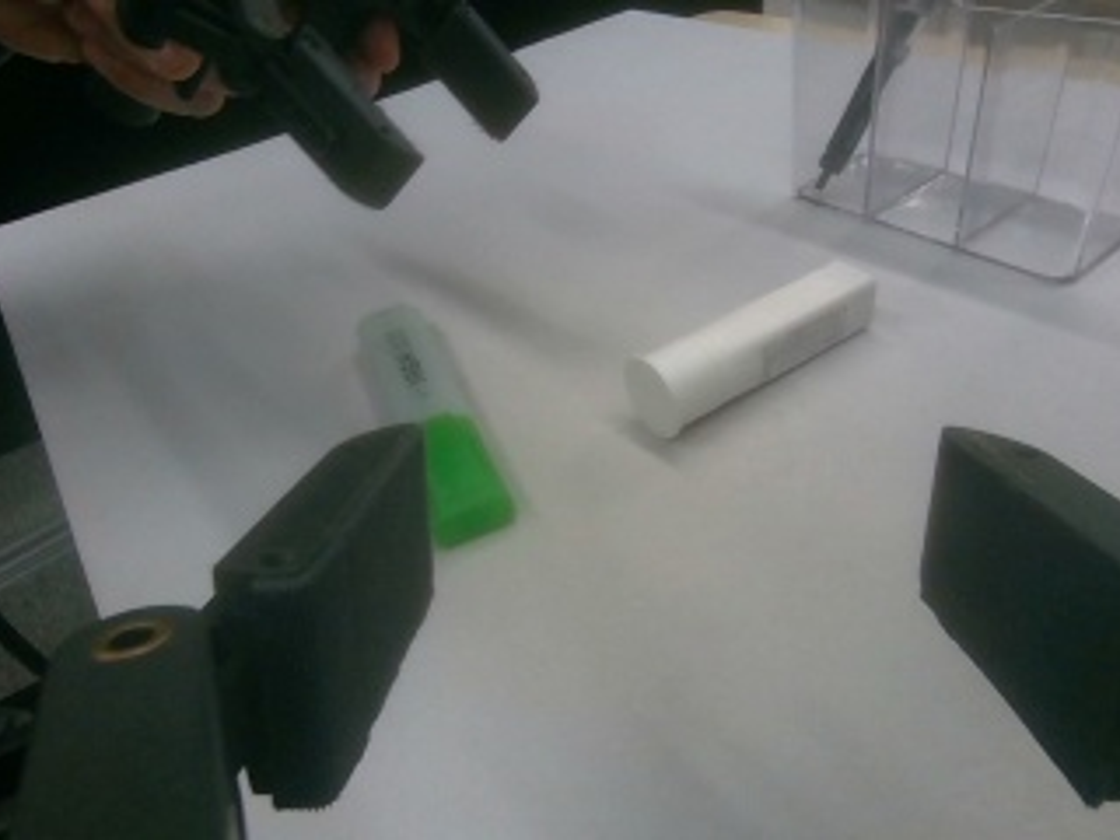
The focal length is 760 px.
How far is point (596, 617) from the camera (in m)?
0.189
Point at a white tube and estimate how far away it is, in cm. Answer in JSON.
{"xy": [761, 344], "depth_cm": 23.4}
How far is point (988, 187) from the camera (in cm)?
27.0
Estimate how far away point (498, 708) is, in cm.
17.4
